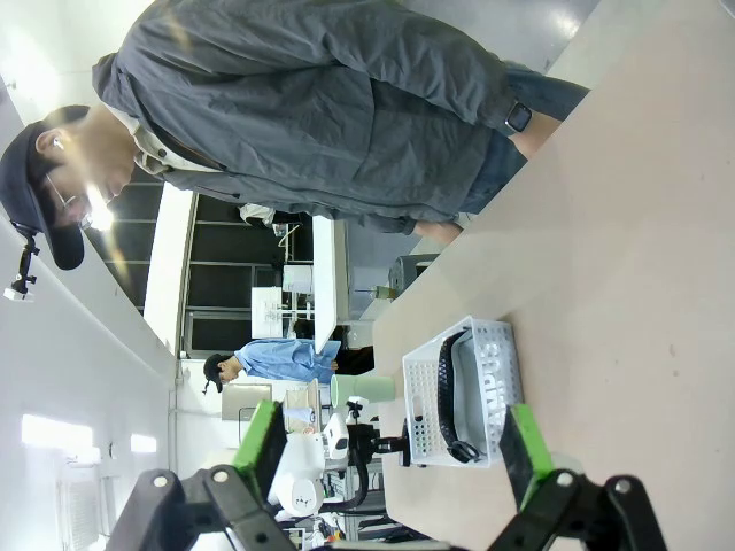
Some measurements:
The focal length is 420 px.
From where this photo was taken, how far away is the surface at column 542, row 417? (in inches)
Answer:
~19.4 in
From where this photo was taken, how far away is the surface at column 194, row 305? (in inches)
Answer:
~206.9 in
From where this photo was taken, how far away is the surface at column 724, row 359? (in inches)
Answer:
~10.0 in
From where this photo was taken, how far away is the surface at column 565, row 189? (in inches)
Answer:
~18.4 in
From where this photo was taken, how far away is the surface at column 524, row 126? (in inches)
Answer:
~20.8 in
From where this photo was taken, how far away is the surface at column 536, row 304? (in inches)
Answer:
~20.6 in
